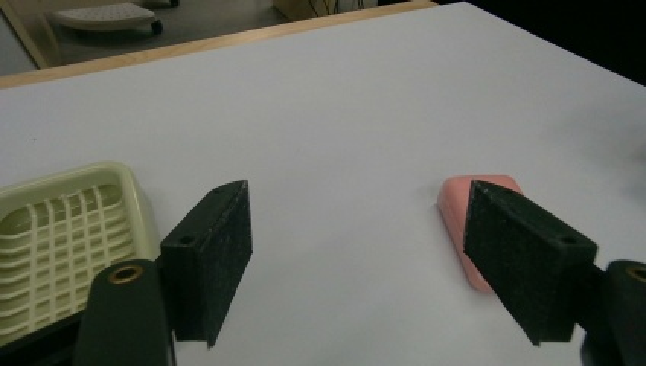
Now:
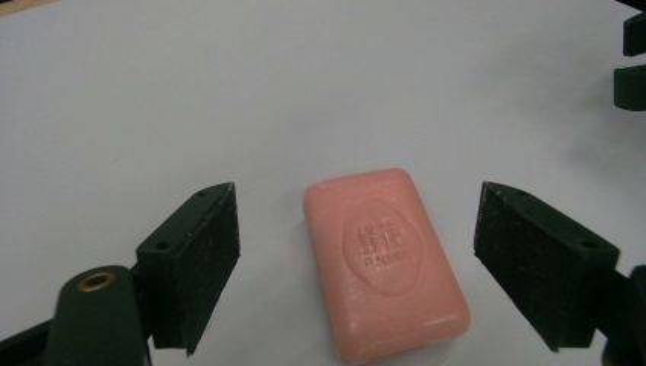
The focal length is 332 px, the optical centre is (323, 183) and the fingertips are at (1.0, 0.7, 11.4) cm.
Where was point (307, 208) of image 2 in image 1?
[445, 193]
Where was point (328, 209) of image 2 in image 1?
[463, 193]
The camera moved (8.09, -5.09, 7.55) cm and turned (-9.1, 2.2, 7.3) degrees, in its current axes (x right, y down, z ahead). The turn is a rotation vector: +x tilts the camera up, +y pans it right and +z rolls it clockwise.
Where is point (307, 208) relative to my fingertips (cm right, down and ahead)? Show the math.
Match in image 1: (445, 193)
Lens distortion: small
Without the rotation = (445, 193) rotated by (9.1, -2.2, -7.3) degrees = (429, 126)
Parallax in x = 429 - 307 = 122 px
Pixels from centre = 429 - 323 = 106 px
Depth = (focal length * move right - pixels from centre * move ahead) / parallax = (332 * 8.09 - 106 * 7.55) / 122 = (2685.88 - 800.3) / 122 = 1885.58 / 122 = 15.5 cm
Right of the camera = (x - centre x) * depth / focal length = (307 - 323) * 15.5 / 332 = -0.7 cm
Down from the camera = (y - centre y) * depth / focal length = (208 - 183) * 15.5 / 332 = 1.2 cm
Offset = (right, down, depth) - fingertips = (-0.7, 1.2, 15.5) - (1.0, 0.7, 11.4) = (-1.7, 0.5, 4.1) cm
Is that point where the fingertips would close? no
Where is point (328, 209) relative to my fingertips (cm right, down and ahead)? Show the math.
Match in image 1: (463, 193)
Lens distortion: small
Without the rotation = (463, 193) rotated by (9.1, -2.2, -7.3) degrees = (447, 123)
Parallax in x = 447 - 328 = 119 px
Pixels from centre = 447 - 323 = 124 px
Depth = (focal length * move right - pixels from centre * move ahead) / parallax = (332 * 8.09 - 124 * 7.55) / 119 = (2685.88 - 936.2) / 119 = 1749.68 / 119 = 14.7 cm
Right of the camera = (x - centre x) * depth / focal length = (328 - 323) * 14.7 / 332 = 0.2 cm
Down from the camera = (y - centre y) * depth / focal length = (209 - 183) * 14.7 / 332 = 1.2 cm
Offset = (right, down, depth) - fingertips = (0.2, 1.2, 14.7) - (1.0, 0.7, 11.4) = (-0.8, 0.5, 3.3) cm
Is that point where the fingertips would close? no
